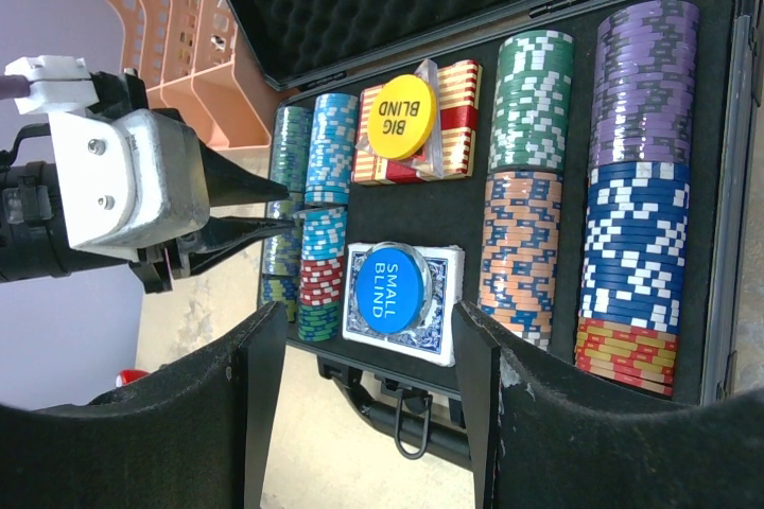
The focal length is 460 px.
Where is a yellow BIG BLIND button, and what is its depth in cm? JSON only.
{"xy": [403, 106], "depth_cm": 26.7}
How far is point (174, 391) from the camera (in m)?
0.075
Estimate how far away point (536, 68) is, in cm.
22.1
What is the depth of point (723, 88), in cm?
18.2
